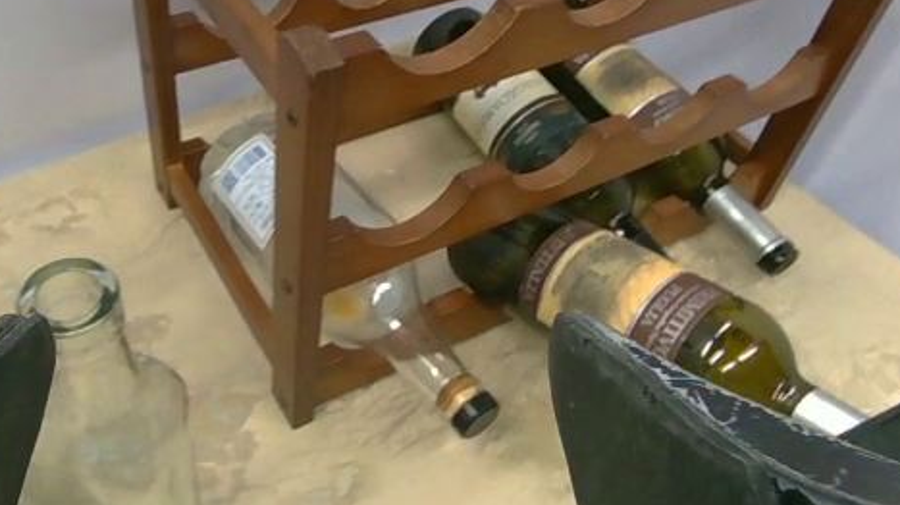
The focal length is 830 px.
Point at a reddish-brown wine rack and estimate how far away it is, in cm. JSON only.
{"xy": [347, 89], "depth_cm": 34.0}
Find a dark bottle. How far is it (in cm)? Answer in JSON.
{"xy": [546, 263], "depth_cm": 48.7}
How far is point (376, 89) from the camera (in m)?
0.349
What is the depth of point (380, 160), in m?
0.673
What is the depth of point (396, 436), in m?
0.502
